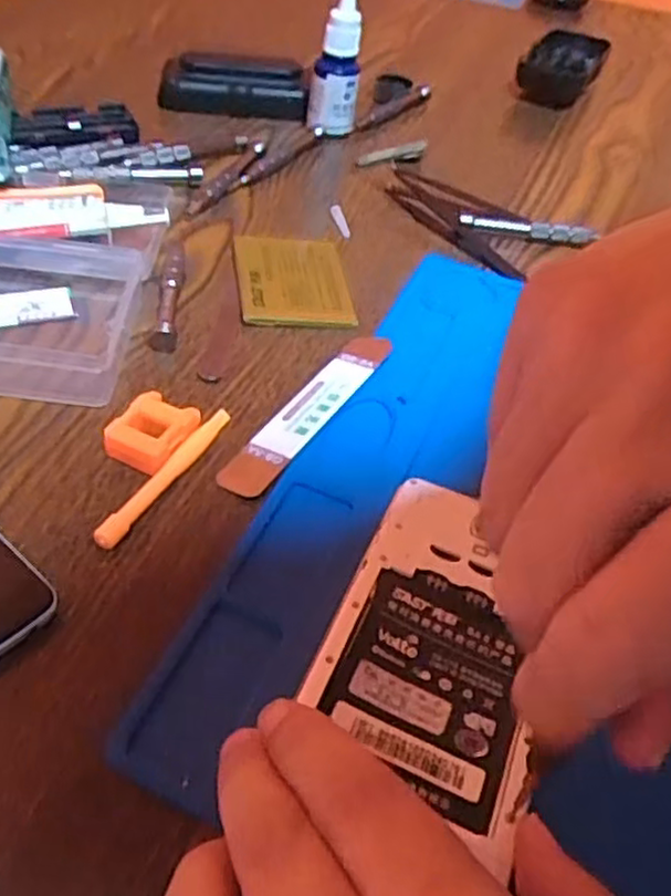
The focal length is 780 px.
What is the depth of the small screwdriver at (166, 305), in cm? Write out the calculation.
Edge pixels: (179, 245), (160, 352)
Physical span across the view: about 5.3 cm
Span in pixels = sqrt((179 - 160)^2 + (352 - 245)^2) = 109 px
Distance from the camera = focal length * physical span / span in pixels = 780 * 5.3 / 109 = 37.9 cm
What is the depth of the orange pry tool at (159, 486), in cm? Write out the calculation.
Edge pixels: (97, 546), (228, 414)
Physical span across the view: about 7.0 cm
Span in pixels = sqrt((228 - 97)^2 + (546 - 414)^2) = 186 px
Distance from the camera = focal length * physical span / span in pixels = 780 * 7.0 / 186 = 29.4 cm
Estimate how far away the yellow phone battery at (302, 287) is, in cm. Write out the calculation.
Edge pixels: (236, 281), (347, 281)
Physical span across the view: about 5.6 cm
Span in pixels = 347 - 236 = 111 px
Distance from the camera = focal length * physical span / span in pixels = 780 * 5.6 / 111 = 39.4 cm
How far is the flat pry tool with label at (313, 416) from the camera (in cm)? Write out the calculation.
Edge pixels: (381, 338), (231, 494)
Physical span across the view: about 9.1 cm
Span in pixels = sqrt((381 - 231)^2 + (494 - 338)^2) = 216 px
Distance from the camera = focal length * physical span / span in pixels = 780 * 9.1 / 216 = 32.9 cm
